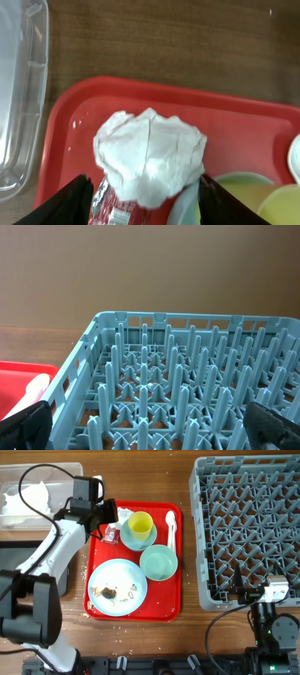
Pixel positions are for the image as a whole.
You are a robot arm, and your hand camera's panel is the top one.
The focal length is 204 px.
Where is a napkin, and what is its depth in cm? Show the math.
Location: (148, 155)
Endpoints: (122, 111), (179, 191)
Span in the image = sqrt((179 - 122)^2 + (191 - 111)^2) = 98 px
Physical span: about 8.3 cm
Depth = focal length * physical span / span in the image = 204 * 8.3 / 98 = 17.3 cm
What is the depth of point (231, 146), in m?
0.222
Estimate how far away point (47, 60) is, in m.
0.192
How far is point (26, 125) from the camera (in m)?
0.177
